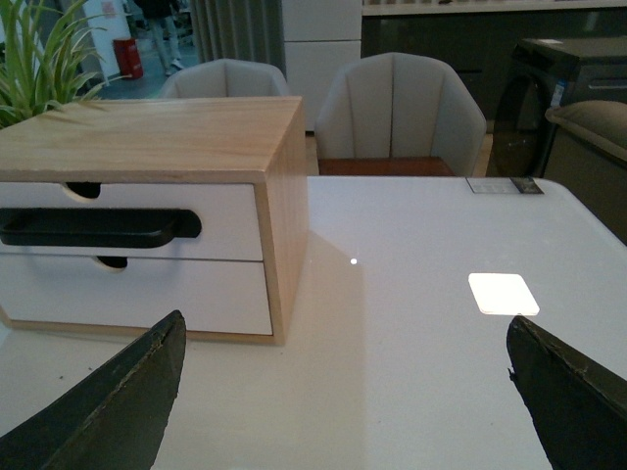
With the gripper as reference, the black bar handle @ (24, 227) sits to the left.
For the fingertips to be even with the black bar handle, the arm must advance nine inches.
